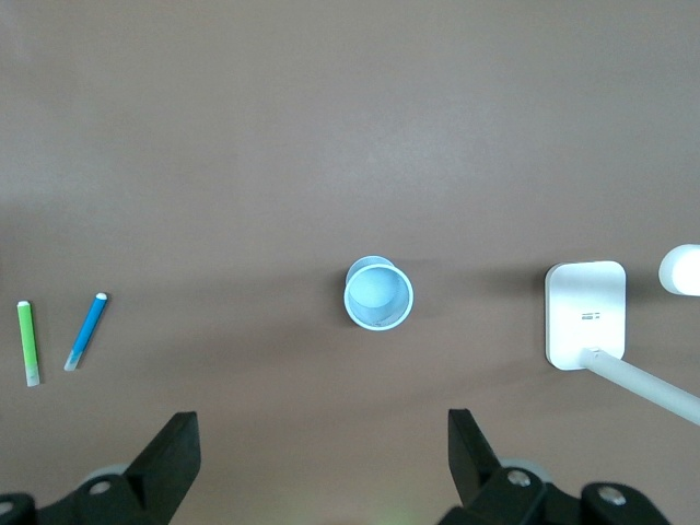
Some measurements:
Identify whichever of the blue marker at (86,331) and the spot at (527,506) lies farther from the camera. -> The farther one is the blue marker at (86,331).
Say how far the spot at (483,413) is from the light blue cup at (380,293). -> That's roughly 0.262 metres.
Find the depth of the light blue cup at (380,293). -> 0.640 metres.
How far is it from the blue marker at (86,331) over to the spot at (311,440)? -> Looks like 0.383 metres.
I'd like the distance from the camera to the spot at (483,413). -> Roughly 0.677 metres from the viewpoint.
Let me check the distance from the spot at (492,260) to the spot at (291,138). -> My estimate is 0.352 metres.
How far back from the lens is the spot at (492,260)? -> That's 0.644 metres.
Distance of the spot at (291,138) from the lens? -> 0.614 metres from the camera.
